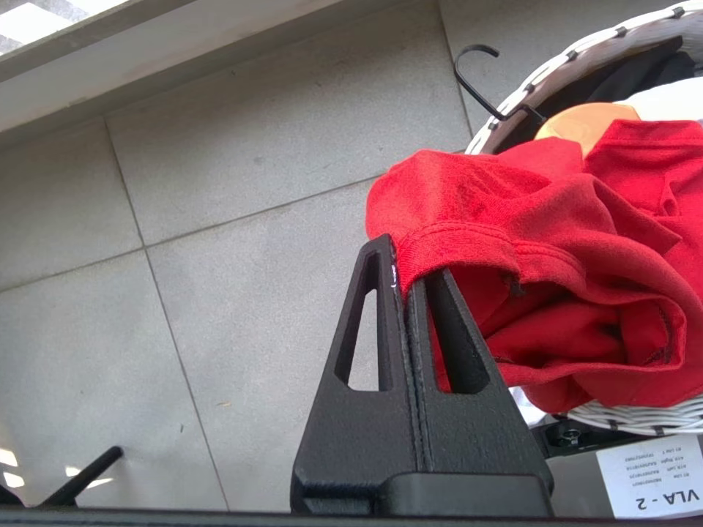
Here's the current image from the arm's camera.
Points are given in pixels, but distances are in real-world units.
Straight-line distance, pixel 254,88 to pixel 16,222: 0.544 m.
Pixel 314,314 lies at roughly 0.833 m from the camera.
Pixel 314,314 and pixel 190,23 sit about 0.477 m from each other.
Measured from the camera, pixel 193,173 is 0.838 m away.
